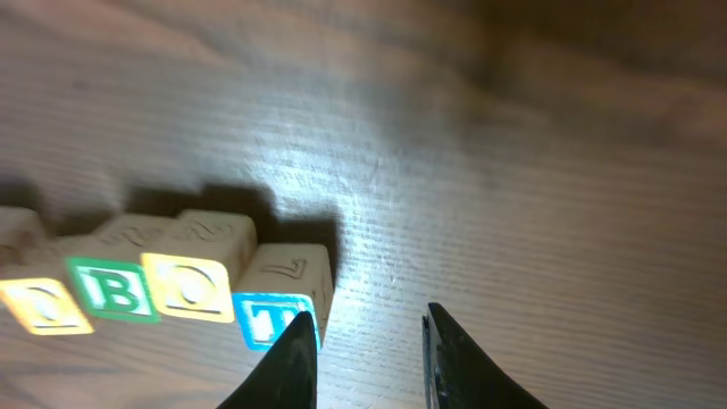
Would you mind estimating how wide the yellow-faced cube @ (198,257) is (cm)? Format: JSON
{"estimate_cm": 3}
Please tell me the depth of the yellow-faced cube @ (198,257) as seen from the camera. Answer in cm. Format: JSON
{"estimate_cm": 13}
